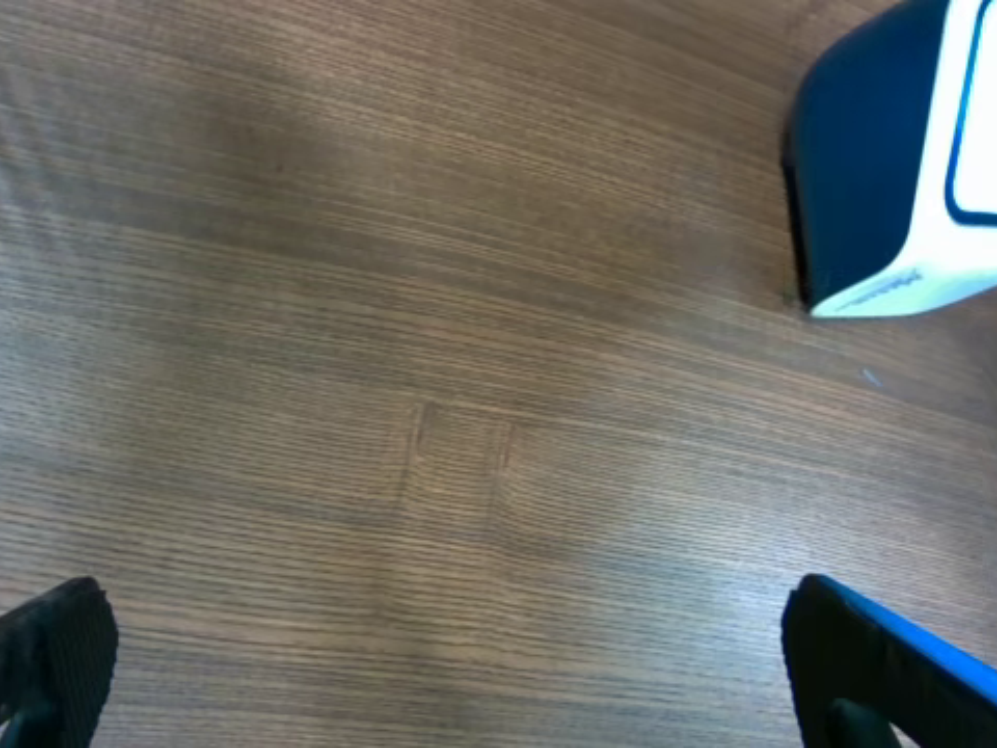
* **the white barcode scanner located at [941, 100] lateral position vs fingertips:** right: 0.181 metres
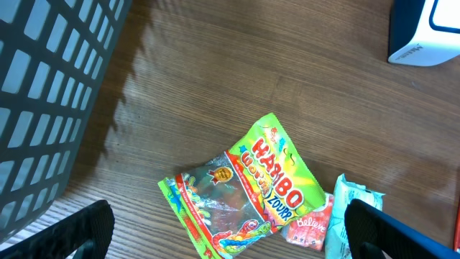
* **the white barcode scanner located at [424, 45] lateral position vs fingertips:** right: 0.261 metres
